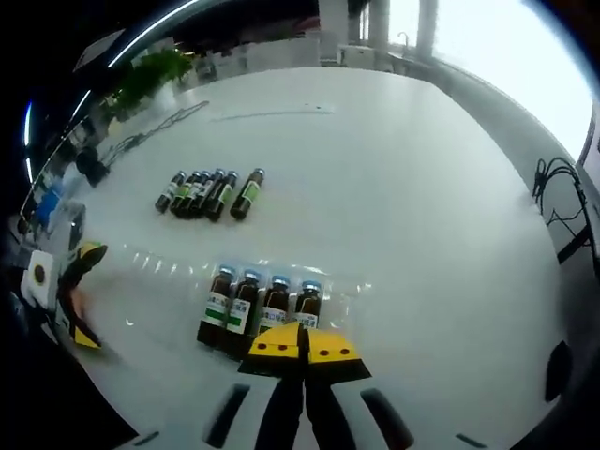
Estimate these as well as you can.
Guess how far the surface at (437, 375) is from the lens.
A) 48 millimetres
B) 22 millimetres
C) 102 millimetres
C) 102 millimetres

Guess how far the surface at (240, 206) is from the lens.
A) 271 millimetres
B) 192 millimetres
B) 192 millimetres

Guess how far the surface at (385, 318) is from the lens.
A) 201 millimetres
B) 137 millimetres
B) 137 millimetres

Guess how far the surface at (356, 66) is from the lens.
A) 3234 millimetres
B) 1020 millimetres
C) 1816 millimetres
C) 1816 millimetres

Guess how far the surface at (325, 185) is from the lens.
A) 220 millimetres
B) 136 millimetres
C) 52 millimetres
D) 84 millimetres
A) 220 millimetres

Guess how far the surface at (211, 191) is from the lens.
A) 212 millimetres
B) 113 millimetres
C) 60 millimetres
A) 212 millimetres

